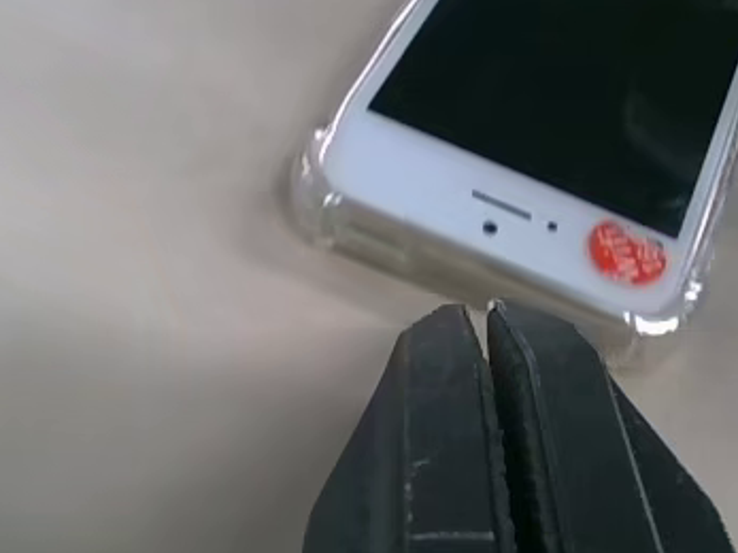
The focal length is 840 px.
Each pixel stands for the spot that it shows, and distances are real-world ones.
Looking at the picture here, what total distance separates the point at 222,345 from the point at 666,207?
0.220ft

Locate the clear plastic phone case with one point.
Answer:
[328, 205]

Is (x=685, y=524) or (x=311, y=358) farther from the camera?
(x=311, y=358)

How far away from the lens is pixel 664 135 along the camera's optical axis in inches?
5.11

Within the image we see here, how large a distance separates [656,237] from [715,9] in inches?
2.07

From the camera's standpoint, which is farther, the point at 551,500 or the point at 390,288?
the point at 390,288

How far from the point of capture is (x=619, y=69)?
5.35 inches

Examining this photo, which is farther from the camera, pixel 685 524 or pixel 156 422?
pixel 156 422

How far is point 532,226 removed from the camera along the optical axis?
0.119 metres

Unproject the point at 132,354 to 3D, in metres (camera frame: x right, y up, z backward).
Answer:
(-0.030, -0.010, -0.109)

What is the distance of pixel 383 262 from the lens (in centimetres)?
12.2

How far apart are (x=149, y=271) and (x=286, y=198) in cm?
2.3

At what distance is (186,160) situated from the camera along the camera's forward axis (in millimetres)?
128

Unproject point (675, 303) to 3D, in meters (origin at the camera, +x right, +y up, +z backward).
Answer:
(0.043, -0.004, -0.115)

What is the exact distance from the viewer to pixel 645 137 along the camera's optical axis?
129 millimetres

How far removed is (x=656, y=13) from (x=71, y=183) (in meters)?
0.100

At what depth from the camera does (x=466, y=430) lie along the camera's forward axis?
0.224 ft

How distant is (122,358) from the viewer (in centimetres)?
10.8
